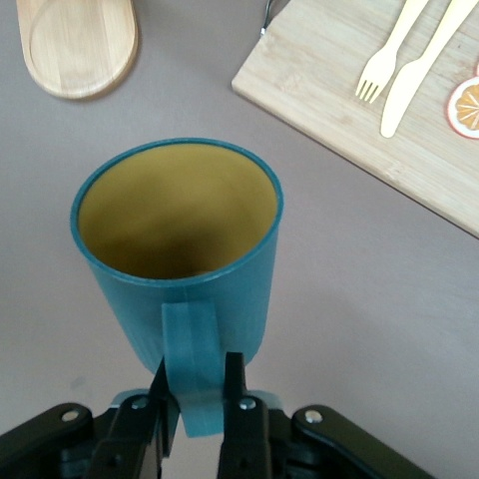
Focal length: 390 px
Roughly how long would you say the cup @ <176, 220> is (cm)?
approximately 11.1 centimeters

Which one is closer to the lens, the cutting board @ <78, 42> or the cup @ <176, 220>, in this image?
the cup

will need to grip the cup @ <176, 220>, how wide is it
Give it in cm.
approximately 7.2 centimeters

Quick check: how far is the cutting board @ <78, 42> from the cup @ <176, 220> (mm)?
approximately 355 millimeters

